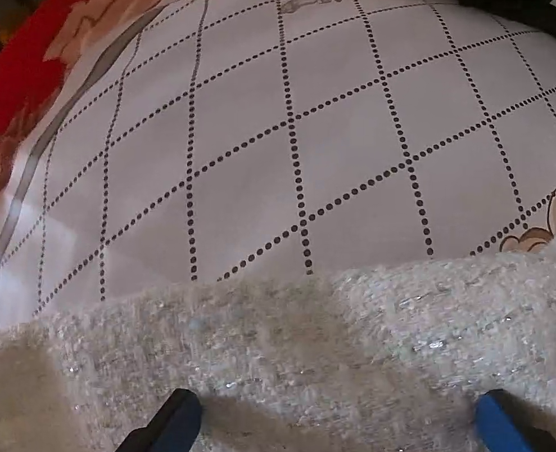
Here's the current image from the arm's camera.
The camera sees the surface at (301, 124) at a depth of 17.8 centimetres.
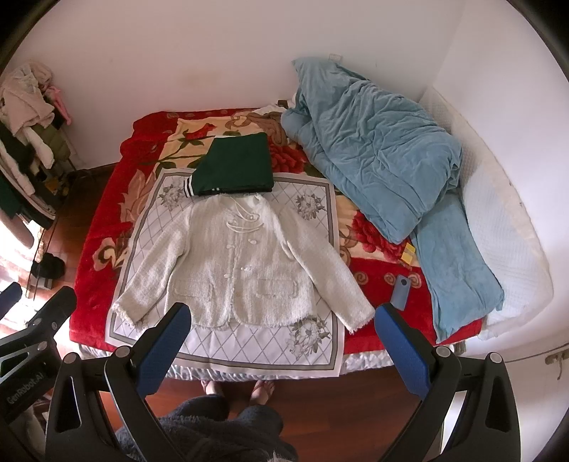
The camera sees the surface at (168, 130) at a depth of 114.9 centimetres.
